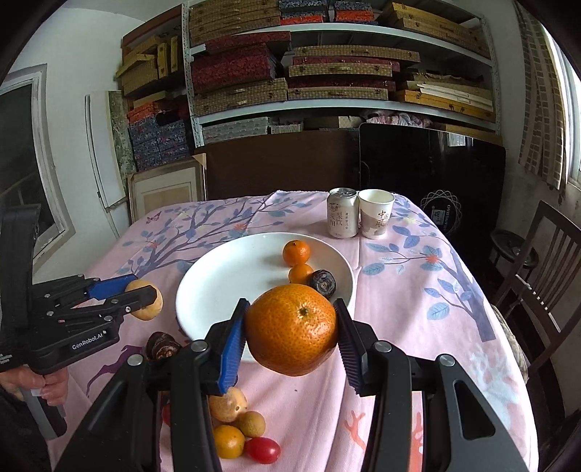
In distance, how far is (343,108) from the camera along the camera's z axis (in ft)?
3.486

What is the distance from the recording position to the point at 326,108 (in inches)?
42.75

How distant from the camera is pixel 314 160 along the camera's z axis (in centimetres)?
111.0

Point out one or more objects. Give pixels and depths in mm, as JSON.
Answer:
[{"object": "large orange", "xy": [291, 329], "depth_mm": 87}]

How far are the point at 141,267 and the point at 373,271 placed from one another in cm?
47.3

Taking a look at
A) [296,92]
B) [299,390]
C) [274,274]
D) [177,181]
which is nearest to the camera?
[299,390]

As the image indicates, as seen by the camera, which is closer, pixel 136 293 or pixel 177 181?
pixel 136 293

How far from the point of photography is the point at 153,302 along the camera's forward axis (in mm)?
178

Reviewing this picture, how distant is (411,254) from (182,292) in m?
0.385

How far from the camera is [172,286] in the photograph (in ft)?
1.170

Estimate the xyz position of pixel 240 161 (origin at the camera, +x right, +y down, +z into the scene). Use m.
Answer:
(-0.286, -0.484, 1.164)

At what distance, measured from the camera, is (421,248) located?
368 millimetres

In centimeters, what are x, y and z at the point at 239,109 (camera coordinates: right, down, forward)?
(-28.6, -75.2, 102.8)

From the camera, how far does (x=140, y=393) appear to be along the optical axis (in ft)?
0.149

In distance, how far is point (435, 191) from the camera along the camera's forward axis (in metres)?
0.994

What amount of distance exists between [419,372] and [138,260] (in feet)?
1.823

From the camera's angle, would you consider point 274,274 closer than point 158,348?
No

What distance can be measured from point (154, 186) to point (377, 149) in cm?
132.6
